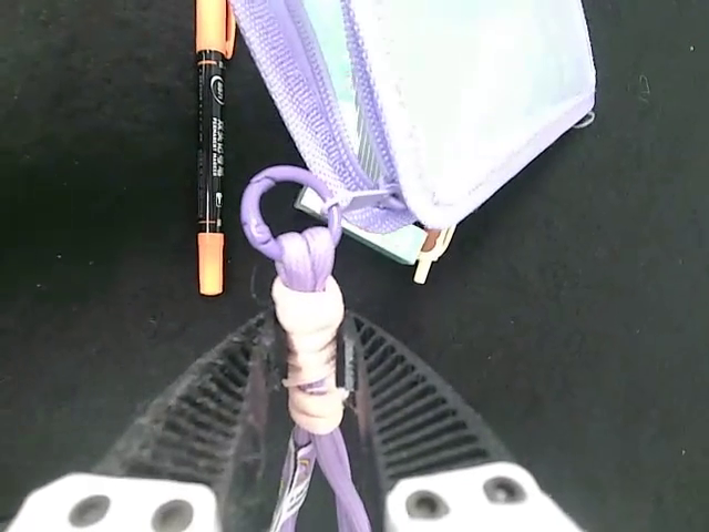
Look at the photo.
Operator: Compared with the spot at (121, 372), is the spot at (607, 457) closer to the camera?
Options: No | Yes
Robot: No
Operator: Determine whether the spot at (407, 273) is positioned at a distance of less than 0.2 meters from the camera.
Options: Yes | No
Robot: No
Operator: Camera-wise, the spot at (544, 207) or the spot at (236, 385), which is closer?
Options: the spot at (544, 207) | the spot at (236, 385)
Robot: the spot at (236, 385)
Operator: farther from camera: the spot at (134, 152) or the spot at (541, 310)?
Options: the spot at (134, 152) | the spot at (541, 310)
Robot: the spot at (541, 310)
